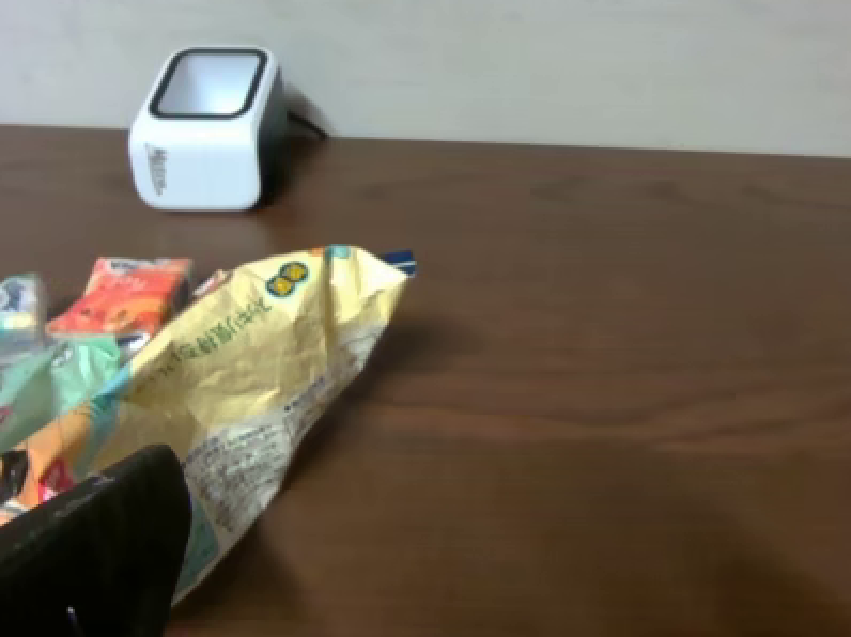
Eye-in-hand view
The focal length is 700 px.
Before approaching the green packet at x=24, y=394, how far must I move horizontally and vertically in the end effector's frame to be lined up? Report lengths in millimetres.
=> left by 203, then down by 98
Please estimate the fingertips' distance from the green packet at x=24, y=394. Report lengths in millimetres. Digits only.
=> 273
